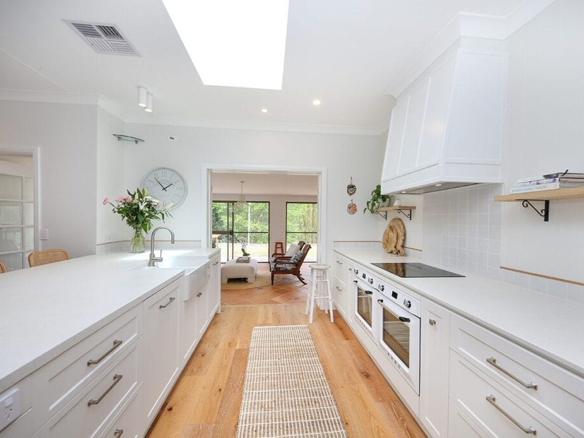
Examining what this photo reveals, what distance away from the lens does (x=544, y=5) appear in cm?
135

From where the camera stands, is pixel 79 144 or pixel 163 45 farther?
pixel 79 144

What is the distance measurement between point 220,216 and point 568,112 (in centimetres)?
810

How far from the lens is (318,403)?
1650mm

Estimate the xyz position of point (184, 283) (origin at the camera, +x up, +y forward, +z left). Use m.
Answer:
(-0.48, 1.82, 0.80)

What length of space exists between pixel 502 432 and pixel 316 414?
3.33ft

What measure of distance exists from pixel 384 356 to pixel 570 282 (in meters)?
1.19

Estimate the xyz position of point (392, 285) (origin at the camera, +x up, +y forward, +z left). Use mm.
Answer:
(-477, 1752, -725)

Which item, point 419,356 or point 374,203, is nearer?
point 419,356

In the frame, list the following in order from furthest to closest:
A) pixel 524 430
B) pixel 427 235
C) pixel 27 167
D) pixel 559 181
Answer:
pixel 27 167 → pixel 427 235 → pixel 559 181 → pixel 524 430

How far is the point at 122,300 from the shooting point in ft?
3.80

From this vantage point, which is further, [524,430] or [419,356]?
[419,356]

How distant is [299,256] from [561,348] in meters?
4.53

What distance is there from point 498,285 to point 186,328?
223 cm

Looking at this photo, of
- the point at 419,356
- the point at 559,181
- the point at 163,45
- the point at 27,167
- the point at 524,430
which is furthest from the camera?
the point at 27,167

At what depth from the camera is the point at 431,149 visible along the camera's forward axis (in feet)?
5.58

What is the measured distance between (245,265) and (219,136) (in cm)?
283

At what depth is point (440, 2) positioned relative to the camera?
141 cm

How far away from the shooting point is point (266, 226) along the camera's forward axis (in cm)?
847

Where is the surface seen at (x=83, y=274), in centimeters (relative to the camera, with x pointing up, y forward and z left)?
(-37, 165, 139)

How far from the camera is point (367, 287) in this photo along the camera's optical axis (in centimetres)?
216

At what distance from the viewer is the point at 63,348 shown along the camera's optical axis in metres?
0.78

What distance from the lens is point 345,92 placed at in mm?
2400
